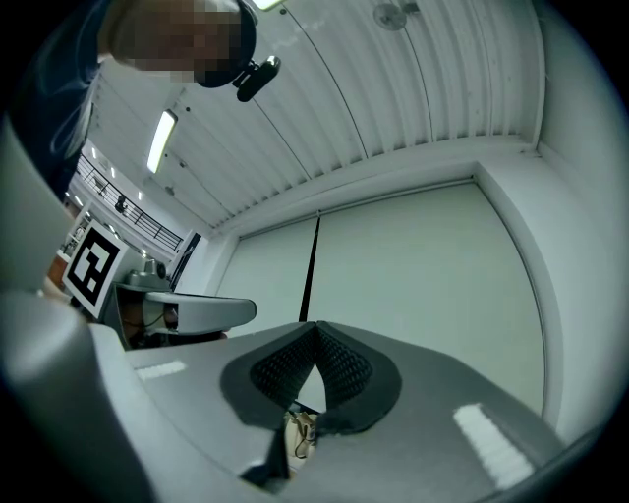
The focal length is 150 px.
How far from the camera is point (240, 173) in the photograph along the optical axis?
1751 millimetres

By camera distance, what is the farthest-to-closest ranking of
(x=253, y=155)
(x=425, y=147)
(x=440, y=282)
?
(x=253, y=155) → (x=425, y=147) → (x=440, y=282)

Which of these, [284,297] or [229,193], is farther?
[229,193]

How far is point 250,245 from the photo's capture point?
229.6 centimetres

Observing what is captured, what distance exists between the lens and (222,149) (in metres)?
1.449

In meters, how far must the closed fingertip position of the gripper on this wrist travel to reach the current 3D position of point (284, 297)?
1.389

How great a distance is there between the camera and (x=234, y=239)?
100.50 inches

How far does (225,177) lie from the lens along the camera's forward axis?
71.49 inches

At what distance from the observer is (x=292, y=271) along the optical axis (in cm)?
151.8

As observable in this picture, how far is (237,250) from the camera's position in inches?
96.56

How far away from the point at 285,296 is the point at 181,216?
2.999 metres

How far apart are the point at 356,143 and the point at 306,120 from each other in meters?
0.543

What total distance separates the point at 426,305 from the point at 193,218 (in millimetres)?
4024

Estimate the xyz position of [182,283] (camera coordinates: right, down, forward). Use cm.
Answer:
(-330.7, 90.8, 287.0)

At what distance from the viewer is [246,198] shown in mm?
2167

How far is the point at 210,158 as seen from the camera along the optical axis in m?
1.551

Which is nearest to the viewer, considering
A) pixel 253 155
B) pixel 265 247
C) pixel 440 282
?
pixel 440 282

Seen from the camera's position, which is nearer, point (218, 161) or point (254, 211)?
point (218, 161)

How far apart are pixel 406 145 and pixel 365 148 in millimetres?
426

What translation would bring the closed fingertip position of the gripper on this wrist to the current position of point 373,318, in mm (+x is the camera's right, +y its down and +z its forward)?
(410, 440, 804)

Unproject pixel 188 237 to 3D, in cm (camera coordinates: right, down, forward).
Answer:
(-627.3, -48.5, 593.6)

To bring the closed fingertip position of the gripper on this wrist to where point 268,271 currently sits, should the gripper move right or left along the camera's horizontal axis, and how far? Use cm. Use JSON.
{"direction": "left", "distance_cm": 54.9}

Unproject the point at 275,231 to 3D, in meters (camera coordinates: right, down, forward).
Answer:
(-0.576, -0.230, 2.094)

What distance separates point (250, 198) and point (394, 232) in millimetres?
2074

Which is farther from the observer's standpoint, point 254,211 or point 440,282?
point 254,211

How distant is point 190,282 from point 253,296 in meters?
2.142

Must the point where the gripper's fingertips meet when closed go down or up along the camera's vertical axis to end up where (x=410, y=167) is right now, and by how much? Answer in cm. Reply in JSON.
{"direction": "up", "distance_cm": 77.5}
